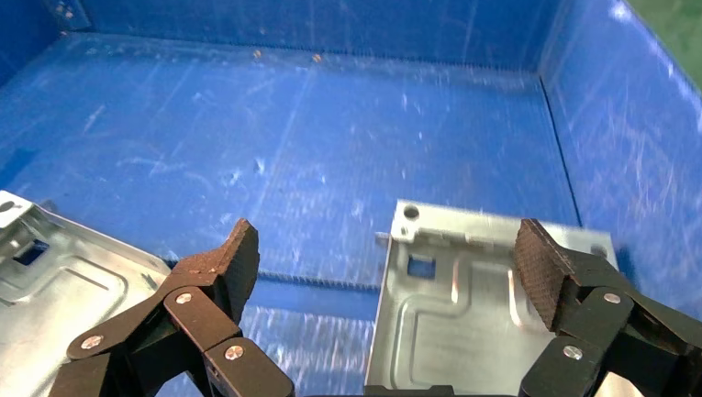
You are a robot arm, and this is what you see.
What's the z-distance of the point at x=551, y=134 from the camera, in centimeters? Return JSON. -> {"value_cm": 32.0}
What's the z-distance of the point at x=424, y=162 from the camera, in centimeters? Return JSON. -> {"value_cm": 29.1}
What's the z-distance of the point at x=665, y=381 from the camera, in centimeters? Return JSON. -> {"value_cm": 8.9}
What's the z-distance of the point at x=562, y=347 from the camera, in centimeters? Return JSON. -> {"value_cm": 7.9}
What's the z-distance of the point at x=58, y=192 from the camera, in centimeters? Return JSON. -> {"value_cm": 26.6}
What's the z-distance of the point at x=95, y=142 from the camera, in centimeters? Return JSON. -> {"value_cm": 29.8}
